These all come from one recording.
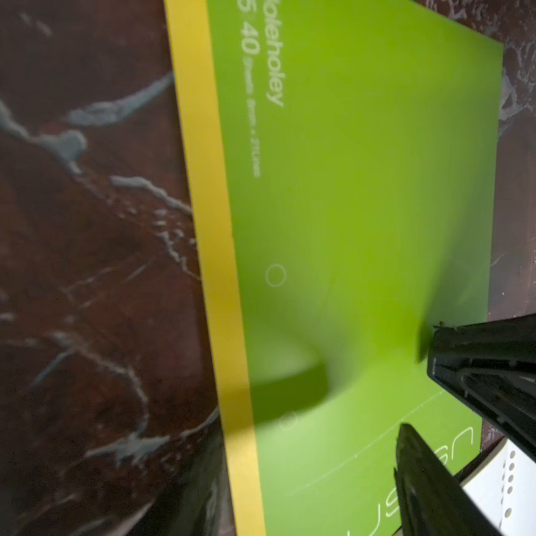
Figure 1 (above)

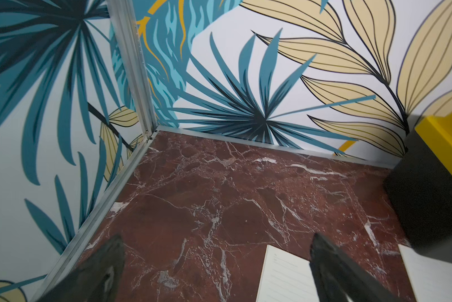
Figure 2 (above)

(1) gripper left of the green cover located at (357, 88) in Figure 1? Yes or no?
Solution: Yes
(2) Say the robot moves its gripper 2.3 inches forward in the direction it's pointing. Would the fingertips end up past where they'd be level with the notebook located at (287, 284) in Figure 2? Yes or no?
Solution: No
